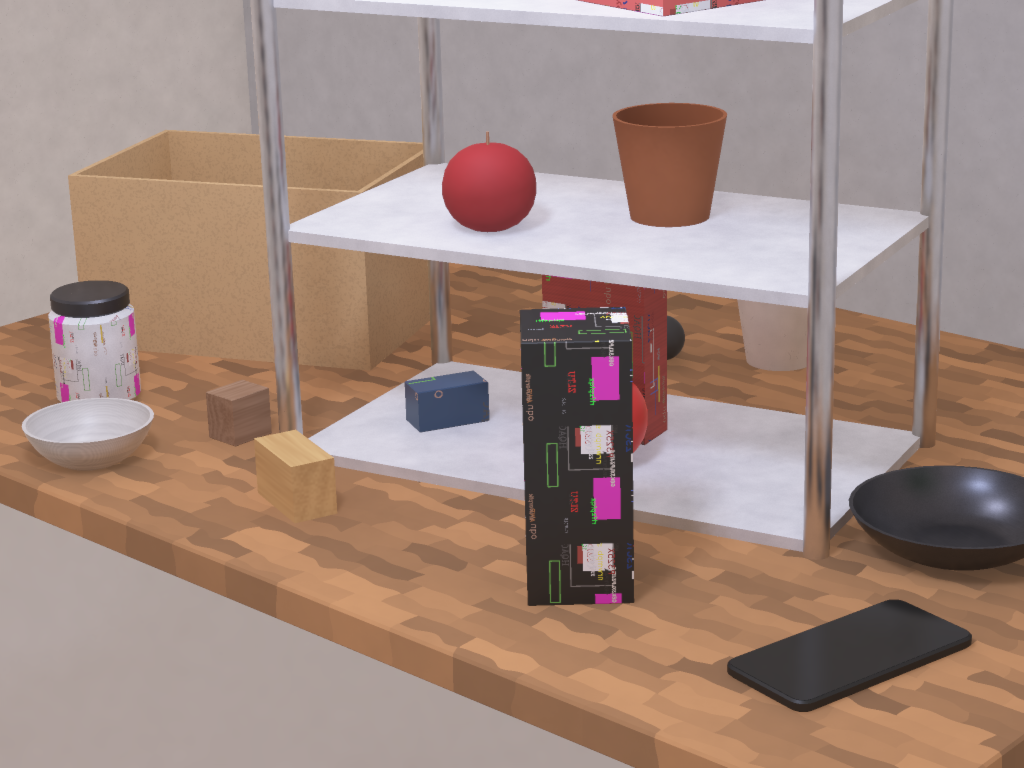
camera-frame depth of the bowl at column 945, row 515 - 1.61 metres
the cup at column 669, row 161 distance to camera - 1.66 metres
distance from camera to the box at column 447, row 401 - 1.80 metres
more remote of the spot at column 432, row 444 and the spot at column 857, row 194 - the spot at column 857, row 194
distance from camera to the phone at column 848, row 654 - 1.39 metres
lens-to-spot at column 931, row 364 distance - 1.74 metres
